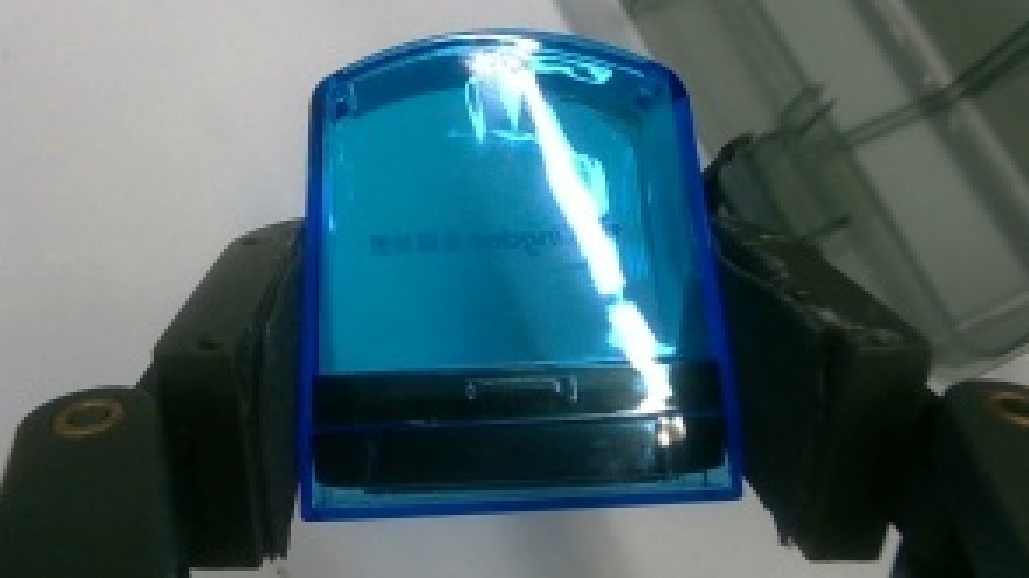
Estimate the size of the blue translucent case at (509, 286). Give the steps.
Actual span ~ 5.5 cm
Opposite edges: (496, 29), (521, 508)
Apparent span = sqrt((521 - 496)**2 + (508 - 29)**2) = 480 px
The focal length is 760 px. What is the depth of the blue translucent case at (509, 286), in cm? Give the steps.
Depth = focal length * actual span / apparent span = 760 * 5.5 / 480 = 8.7 cm
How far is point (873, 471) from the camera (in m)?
0.076
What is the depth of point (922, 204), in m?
0.163
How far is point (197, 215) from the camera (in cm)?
15.7
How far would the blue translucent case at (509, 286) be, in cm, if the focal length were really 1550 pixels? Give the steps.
Depth = focal length * actual span / apparent span = 1550 * 5.5 / 480 = 17.8 cm
